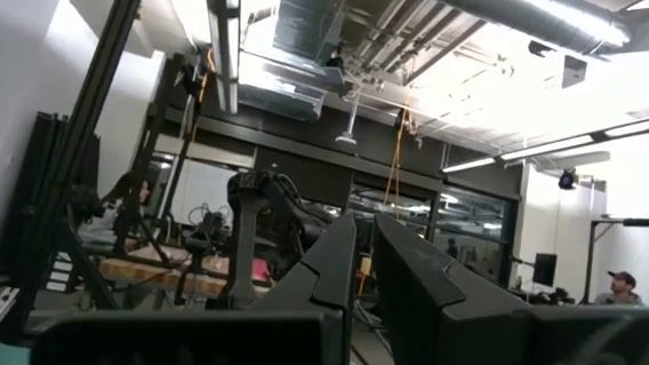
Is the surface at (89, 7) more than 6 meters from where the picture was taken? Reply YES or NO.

NO.

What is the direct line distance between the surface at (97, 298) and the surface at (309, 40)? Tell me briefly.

Close to 2.69 meters.

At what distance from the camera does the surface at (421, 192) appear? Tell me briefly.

4.75 meters, roughly.

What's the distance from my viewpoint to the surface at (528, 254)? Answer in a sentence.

I'd estimate 4.51 meters.

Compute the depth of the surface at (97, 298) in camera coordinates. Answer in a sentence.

It's about 0.70 meters away.

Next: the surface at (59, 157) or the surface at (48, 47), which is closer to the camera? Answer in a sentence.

Pretty sure it's the surface at (59, 157).

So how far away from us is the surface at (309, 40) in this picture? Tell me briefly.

About 2.99 meters.

